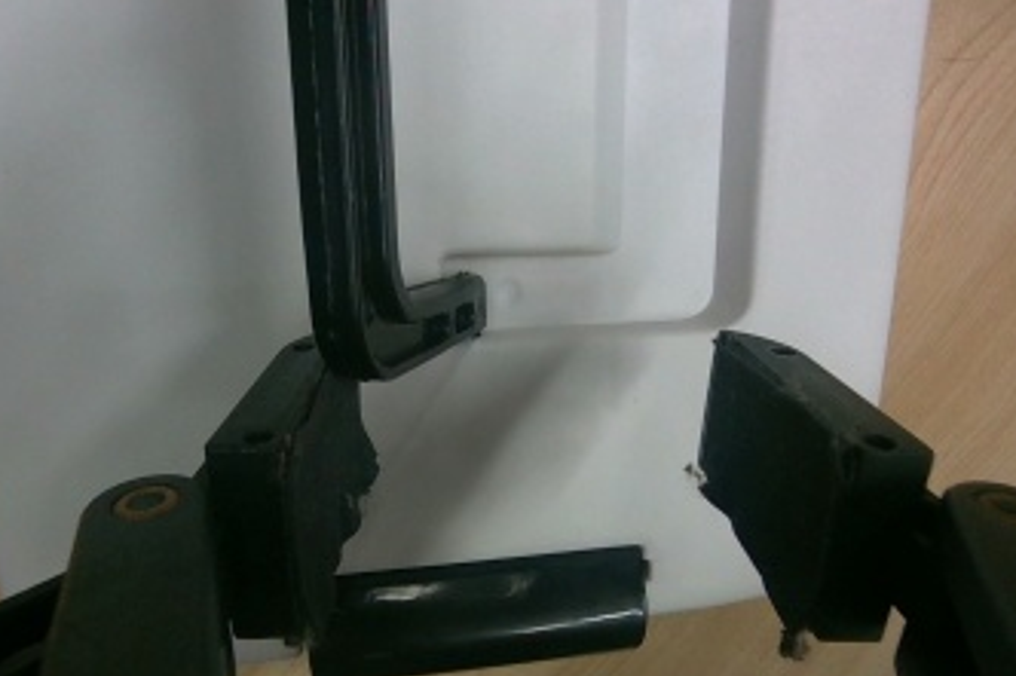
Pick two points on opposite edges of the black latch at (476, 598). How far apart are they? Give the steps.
Real size ≈ 2.0 cm
Opposite edges: (473, 563), (484, 664)
Size in pixels = sqrt((484 - 473)^2 + (664 - 563)^2) = 102 px
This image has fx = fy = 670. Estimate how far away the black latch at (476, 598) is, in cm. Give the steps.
Depth = focal length * real size / size in pixels = 670 * 2.0 / 102 = 13.1 cm
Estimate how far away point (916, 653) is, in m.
0.07
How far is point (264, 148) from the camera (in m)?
0.12
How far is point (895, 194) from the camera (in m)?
0.13
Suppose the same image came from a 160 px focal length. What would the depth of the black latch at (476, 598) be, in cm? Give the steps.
Depth = focal length * real size / size in pixels = 160 * 2.0 / 102 = 3.1 cm
